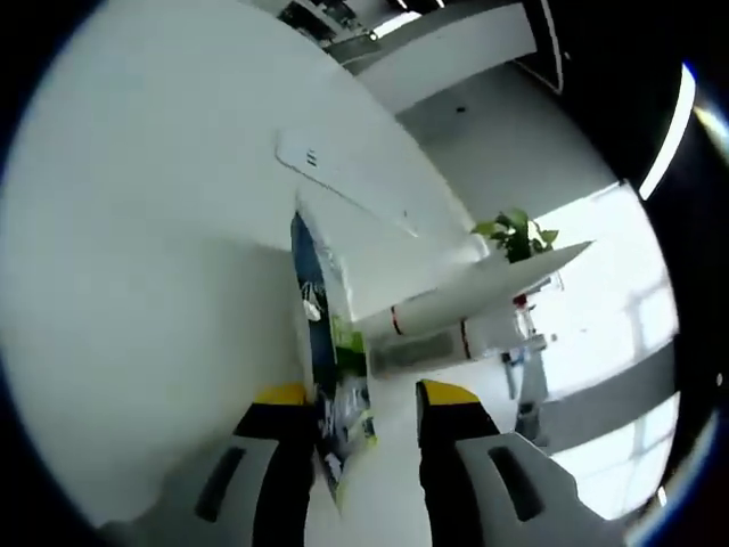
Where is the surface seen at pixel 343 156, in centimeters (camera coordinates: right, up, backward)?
(-3.3, 15.3, -29.0)

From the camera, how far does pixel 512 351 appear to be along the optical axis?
0.706 meters

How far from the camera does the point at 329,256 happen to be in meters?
0.195

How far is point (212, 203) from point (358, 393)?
0.160 meters

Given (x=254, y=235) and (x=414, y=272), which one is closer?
(x=254, y=235)

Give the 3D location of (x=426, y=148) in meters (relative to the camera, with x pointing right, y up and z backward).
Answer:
(0.734, 1.583, -2.720)

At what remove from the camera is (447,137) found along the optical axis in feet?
8.418

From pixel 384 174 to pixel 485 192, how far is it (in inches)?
91.83

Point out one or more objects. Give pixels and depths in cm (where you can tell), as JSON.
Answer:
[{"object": "green potted plant", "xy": [515, 233], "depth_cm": 79.5}, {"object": "flat blue-and-green printed product box", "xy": [329, 388]}]

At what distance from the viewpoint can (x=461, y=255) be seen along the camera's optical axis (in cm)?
66.7

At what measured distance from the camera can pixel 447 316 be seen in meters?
0.151

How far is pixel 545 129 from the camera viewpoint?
1.830 meters

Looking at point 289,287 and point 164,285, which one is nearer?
point 164,285

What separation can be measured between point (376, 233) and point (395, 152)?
34.4 centimetres

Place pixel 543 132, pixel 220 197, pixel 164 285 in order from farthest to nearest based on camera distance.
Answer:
pixel 543 132 > pixel 220 197 > pixel 164 285

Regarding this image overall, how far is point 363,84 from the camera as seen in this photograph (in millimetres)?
1896

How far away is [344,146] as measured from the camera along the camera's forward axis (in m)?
0.304

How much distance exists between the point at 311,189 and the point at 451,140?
2.986 metres
